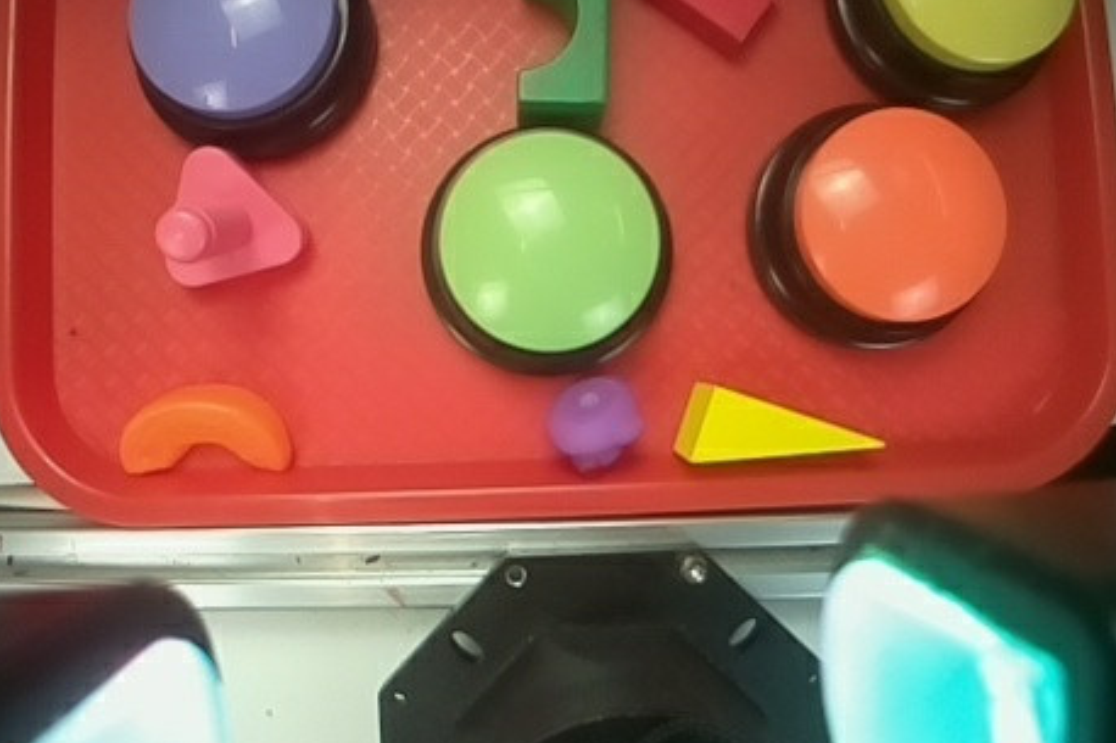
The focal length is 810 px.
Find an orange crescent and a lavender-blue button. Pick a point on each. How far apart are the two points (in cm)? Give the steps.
Orange crescent: at (210, 437), depth ≈ 27.1 cm
Lavender-blue button: at (237, 18), depth ≈ 25.6 cm
Gap across the image ≈ 13.8 cm
Depth gap = 27.1 - 25.6 = 1.5 cm
Distance = √(gap across the image² + depth gap²) = √(13.8² + 1.5²) = 13.9 cm
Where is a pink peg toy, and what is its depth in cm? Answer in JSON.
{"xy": [225, 222], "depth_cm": 26.4}
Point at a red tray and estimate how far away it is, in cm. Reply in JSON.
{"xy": [64, 454], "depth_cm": 27.3}
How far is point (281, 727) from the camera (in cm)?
27.6
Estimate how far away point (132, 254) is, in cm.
28.6
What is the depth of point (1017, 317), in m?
0.292
